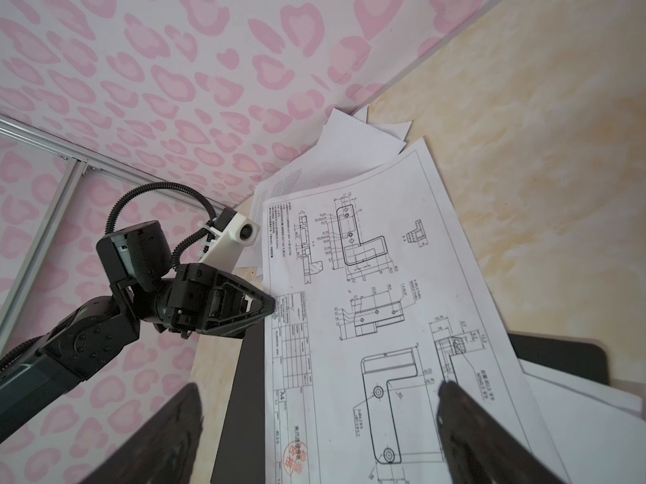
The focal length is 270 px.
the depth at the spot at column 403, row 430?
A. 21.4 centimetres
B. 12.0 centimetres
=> A
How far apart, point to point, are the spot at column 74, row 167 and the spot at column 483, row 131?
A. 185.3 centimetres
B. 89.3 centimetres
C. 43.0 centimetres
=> B
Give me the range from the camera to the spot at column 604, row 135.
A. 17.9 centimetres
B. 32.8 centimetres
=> A
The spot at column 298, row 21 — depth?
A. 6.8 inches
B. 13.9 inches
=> B
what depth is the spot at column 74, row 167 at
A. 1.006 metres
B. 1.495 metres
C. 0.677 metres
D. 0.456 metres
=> C
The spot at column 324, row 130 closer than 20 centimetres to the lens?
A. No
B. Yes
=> A
